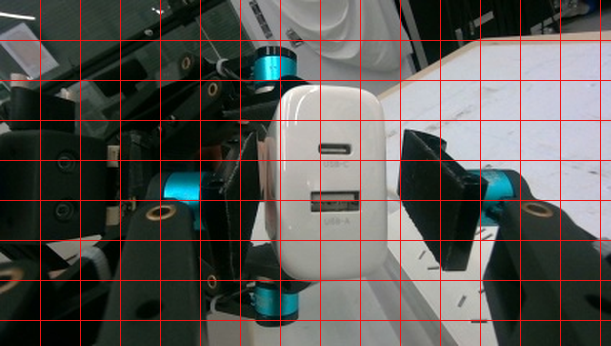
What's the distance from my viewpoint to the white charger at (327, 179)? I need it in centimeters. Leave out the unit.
9

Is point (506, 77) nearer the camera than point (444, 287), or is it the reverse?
point (444, 287)

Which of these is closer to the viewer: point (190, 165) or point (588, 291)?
point (588, 291)

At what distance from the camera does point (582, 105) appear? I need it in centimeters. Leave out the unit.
30

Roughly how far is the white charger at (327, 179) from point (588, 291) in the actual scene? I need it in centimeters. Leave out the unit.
6

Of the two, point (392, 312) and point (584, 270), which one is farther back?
point (392, 312)

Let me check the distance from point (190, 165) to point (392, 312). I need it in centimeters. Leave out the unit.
17

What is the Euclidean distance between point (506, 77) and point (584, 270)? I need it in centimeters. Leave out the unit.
45

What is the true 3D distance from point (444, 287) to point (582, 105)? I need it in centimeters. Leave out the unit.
26

